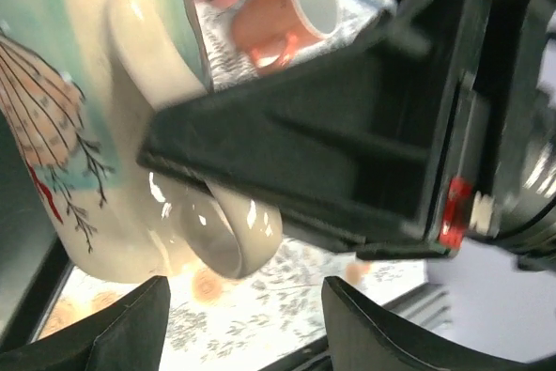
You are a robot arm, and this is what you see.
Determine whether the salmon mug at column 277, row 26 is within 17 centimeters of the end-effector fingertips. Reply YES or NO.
NO
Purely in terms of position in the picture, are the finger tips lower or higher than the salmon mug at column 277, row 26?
lower
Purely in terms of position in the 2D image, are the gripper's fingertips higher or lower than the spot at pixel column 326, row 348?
higher
